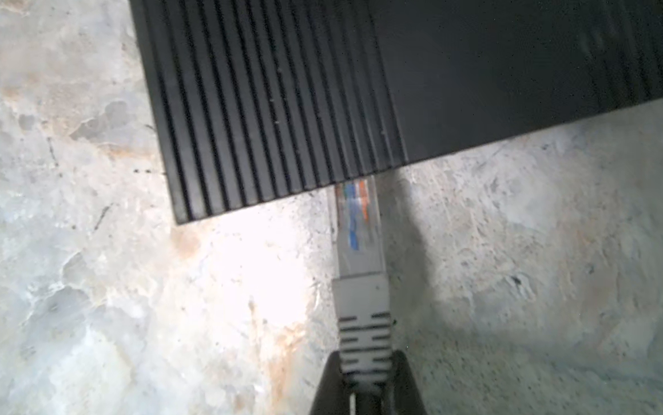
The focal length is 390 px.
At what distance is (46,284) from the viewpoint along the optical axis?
12.7cm

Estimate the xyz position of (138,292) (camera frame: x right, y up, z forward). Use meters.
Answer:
(-0.055, -0.022, 0.121)

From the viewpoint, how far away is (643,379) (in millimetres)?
99

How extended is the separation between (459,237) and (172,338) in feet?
0.280

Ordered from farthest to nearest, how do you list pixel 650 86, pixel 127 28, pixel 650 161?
pixel 127 28, pixel 650 161, pixel 650 86

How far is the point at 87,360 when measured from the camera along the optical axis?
127 mm

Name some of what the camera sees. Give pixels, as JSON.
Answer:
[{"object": "grey network plug", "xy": [359, 241]}]

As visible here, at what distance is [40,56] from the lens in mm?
119

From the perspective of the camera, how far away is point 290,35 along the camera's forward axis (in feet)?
0.252

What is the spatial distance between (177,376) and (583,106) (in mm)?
123

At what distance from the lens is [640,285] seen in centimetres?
9.6

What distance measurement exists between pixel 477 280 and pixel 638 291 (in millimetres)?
40

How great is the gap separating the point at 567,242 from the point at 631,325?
0.025 m

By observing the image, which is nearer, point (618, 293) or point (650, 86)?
point (650, 86)

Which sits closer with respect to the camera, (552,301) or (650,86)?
(650,86)

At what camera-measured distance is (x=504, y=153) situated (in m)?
0.098

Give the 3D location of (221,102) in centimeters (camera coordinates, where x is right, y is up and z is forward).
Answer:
(-2.3, 2.2, 8.3)

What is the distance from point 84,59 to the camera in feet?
0.383
